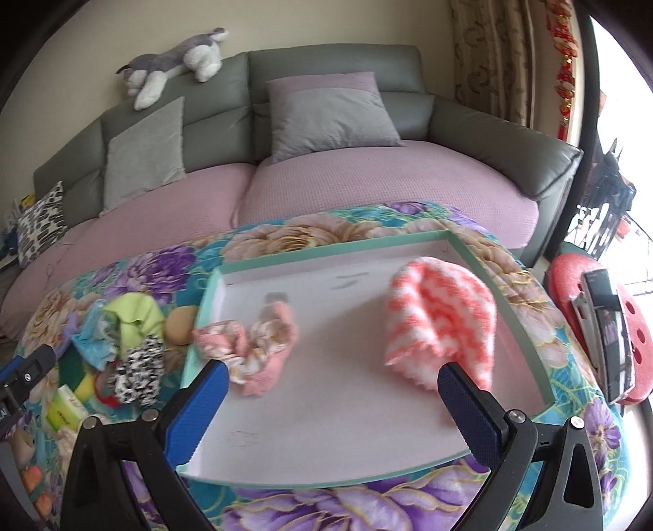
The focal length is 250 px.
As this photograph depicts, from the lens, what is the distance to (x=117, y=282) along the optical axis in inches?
12.82

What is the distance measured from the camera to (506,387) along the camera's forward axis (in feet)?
0.524

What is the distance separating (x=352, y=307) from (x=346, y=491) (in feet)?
0.559

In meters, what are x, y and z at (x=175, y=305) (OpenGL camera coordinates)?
(-0.200, -0.022, -0.279)

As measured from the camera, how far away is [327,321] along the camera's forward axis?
241 millimetres

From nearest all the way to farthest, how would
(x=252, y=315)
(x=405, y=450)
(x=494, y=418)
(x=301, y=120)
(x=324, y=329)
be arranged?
(x=494, y=418) → (x=405, y=450) → (x=324, y=329) → (x=252, y=315) → (x=301, y=120)

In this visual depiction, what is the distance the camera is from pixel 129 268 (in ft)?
1.155

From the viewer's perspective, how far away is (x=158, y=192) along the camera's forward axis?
613 millimetres

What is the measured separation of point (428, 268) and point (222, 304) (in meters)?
0.223

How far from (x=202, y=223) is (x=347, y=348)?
42.1 cm

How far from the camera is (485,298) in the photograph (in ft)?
0.517

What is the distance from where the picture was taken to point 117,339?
0.681 feet

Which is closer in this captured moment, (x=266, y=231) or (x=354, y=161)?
(x=266, y=231)

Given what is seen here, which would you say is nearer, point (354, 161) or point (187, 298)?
point (187, 298)

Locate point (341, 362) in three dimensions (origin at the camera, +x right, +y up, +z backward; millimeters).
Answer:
(9, -63, -208)

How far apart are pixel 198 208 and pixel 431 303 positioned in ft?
1.756

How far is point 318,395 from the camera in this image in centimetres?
18.9
